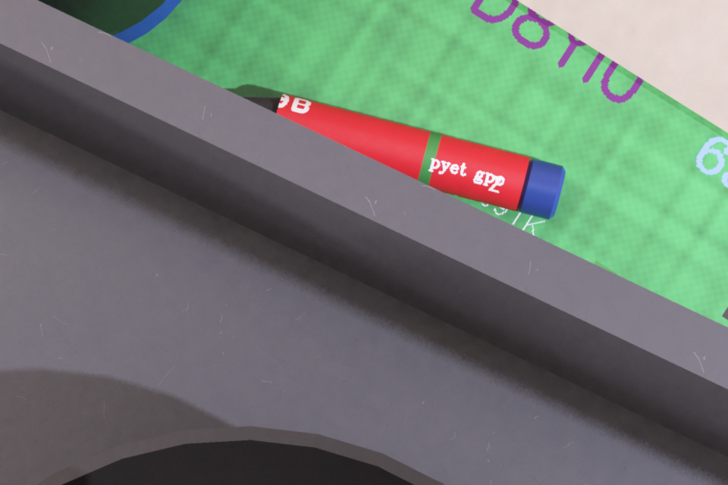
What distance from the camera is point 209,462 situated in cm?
58.1

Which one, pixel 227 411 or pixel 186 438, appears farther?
pixel 227 411

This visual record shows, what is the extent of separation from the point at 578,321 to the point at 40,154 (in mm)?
172

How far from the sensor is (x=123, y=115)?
534mm

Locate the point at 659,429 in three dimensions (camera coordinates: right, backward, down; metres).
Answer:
(0.070, -0.623, 0.044)

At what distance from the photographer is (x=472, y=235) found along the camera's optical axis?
51.1cm

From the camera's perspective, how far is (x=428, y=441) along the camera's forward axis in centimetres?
62.2

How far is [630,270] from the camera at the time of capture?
63.1 centimetres

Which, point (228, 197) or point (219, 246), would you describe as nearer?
point (228, 197)

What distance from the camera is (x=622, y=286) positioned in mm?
509

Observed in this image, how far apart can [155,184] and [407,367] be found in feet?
0.245

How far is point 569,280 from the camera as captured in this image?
1.672 feet

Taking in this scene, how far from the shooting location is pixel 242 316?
62.6 centimetres

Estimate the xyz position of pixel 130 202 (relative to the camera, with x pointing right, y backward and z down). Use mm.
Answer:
(-56, -630, -10)

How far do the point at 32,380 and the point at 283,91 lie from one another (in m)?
0.092

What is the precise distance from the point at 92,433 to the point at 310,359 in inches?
2.14

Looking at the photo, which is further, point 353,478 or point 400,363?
point 400,363
